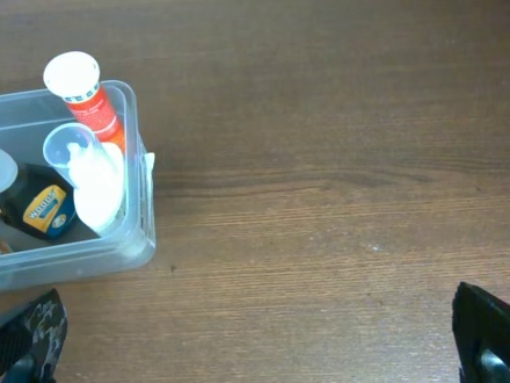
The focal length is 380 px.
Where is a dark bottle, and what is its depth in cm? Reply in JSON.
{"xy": [27, 189], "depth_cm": 27.5}
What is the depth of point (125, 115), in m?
0.276
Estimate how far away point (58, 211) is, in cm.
30.8
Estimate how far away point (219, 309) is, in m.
0.310
